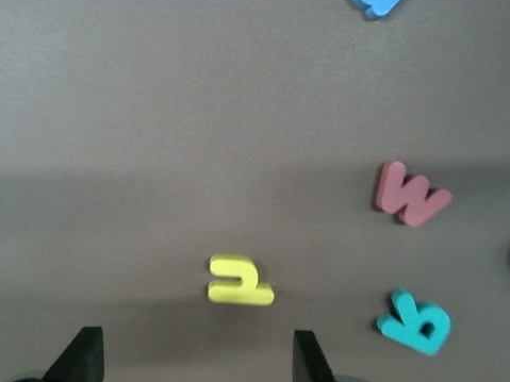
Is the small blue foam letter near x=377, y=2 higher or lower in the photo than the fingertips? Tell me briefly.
In the photo, the small blue foam letter near x=377, y=2 appears higher than the fingertips.
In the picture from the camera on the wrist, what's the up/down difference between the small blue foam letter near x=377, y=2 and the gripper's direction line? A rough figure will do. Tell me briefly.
Jog 150 millimeters up.
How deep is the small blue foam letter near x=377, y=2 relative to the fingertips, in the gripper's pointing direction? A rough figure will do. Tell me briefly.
Estimated 34 millimeters.
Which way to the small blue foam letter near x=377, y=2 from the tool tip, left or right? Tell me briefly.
That's right.
